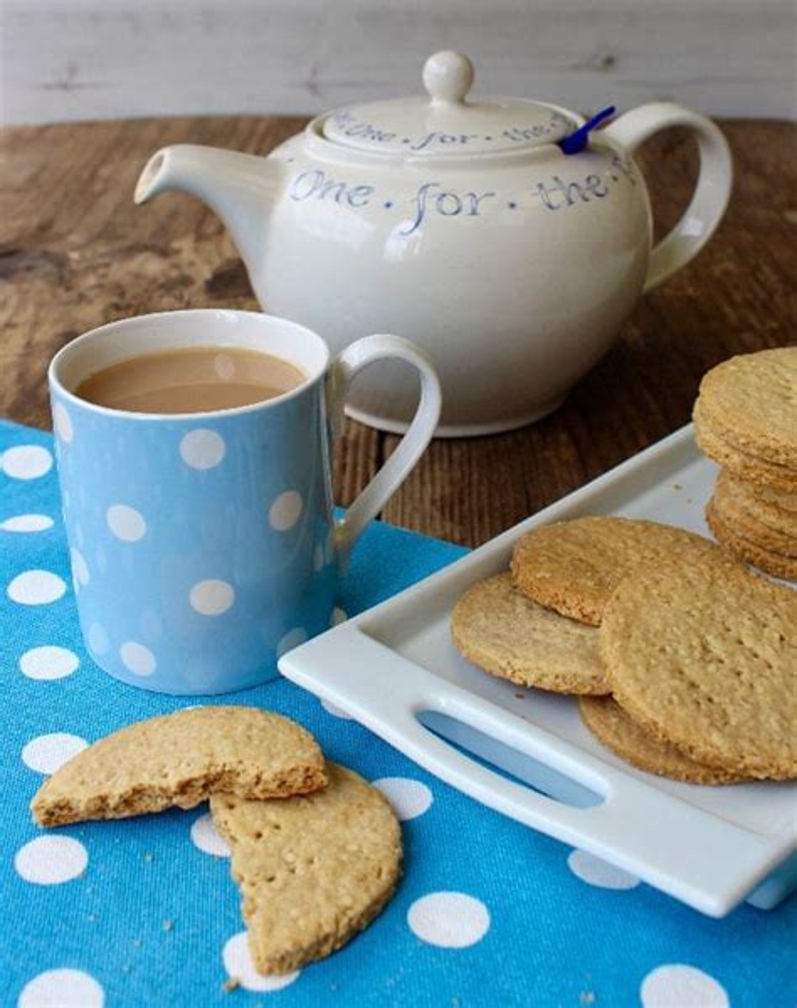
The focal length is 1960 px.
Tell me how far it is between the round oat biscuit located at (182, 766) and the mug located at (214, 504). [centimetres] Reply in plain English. The Euclidean distance from the round oat biscuit located at (182, 766) to the mug located at (214, 504) measures 8.1 centimetres.
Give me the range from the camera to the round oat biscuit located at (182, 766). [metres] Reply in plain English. The z-distance from the camera to the round oat biscuit located at (182, 766) is 0.530 metres.
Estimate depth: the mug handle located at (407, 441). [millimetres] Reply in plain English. The z-distance from the camera to the mug handle located at (407, 441) is 620 millimetres.
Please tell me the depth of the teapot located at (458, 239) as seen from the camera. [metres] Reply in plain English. From the viewpoint of this photo, the teapot located at (458, 239) is 0.675 metres away.
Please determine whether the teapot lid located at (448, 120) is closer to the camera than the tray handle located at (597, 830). no
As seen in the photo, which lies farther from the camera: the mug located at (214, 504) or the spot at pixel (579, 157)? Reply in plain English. Between the spot at pixel (579, 157) and the mug located at (214, 504), the one that lies farther from the camera is the spot at pixel (579, 157).
